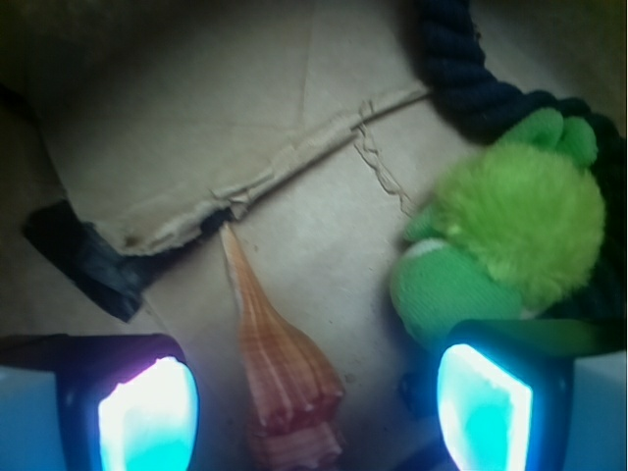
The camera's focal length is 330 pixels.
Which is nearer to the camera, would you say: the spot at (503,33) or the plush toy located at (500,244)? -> The plush toy located at (500,244) is closer to the camera.
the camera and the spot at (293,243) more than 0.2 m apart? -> No.
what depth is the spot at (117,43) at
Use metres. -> Looks like 0.121 m.
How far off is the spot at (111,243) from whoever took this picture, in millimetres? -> Somewhere near 103 mm.
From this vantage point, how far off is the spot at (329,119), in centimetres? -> Estimated at 11.5 cm.
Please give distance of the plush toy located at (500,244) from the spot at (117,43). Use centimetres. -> 15.2 cm or so.
